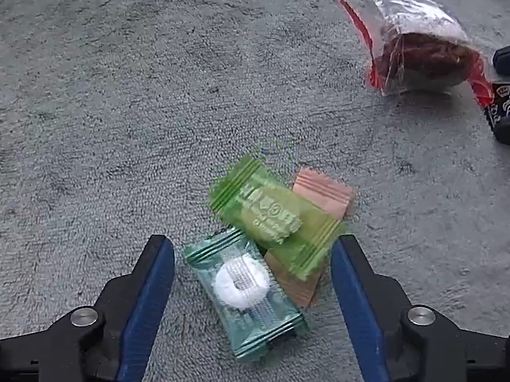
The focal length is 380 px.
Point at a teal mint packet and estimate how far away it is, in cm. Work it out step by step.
Position in the image: (245, 294)
Opposite edges: (213, 307), (273, 276)
Apparent size = √((273 − 213)² + (307 − 276)²) = 68 px
Real size ≈ 2.2 cm
Distance from the camera = focal length × real size / apparent size = 380 × 2.2 / 68 = 12.3 cm
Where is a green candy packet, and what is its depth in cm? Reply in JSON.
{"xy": [276, 214], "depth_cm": 13.0}
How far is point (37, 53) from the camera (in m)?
0.17
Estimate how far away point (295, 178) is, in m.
0.15
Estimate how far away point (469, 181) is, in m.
0.15
